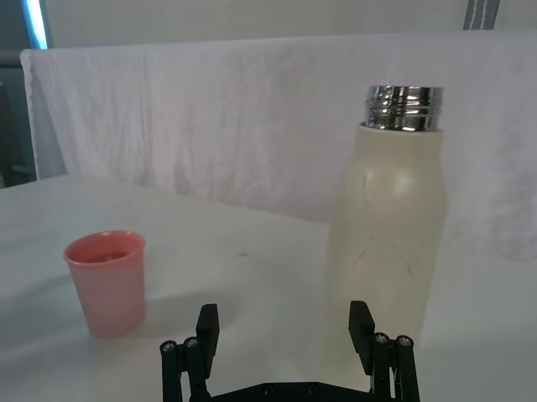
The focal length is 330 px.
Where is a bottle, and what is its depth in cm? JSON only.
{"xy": [387, 228], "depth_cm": 17.8}
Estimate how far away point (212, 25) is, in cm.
85.2
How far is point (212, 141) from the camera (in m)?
0.696
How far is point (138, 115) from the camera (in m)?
0.766
